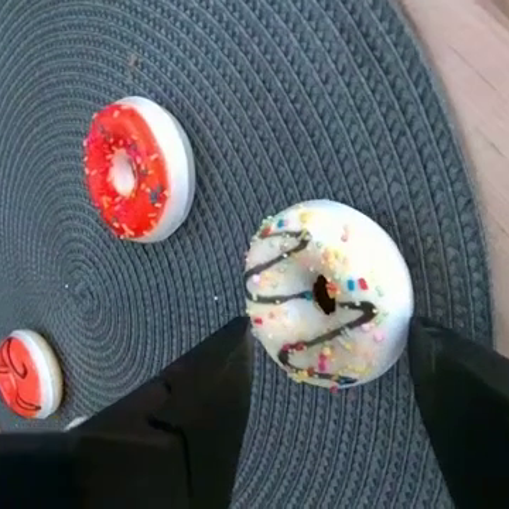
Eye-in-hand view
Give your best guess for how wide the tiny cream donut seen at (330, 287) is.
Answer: 4.0 cm
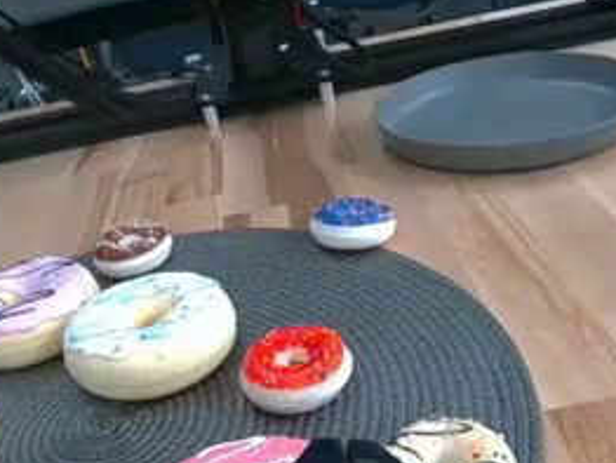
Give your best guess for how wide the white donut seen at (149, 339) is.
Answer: 8.0 cm
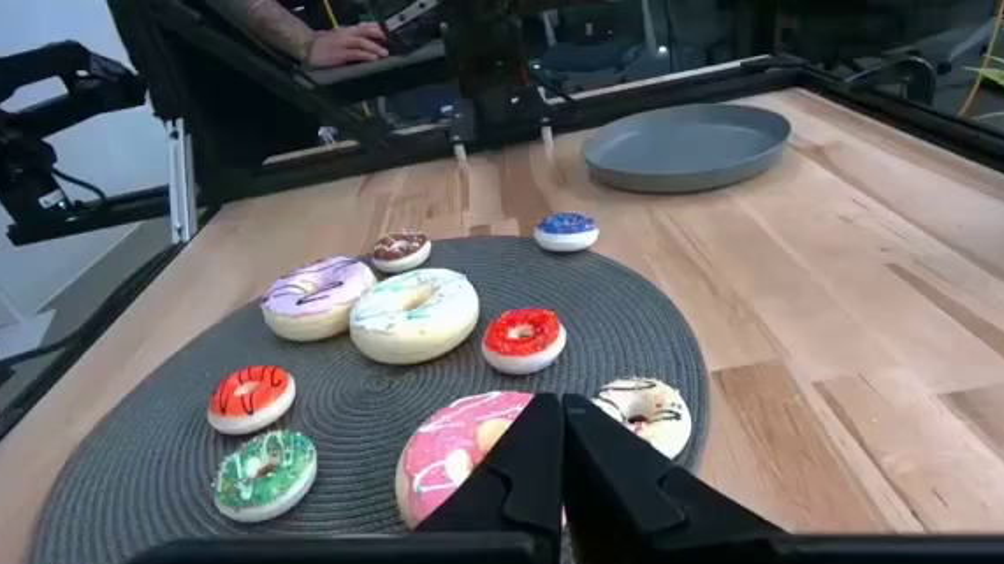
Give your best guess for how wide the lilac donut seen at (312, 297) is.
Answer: 8.0 cm
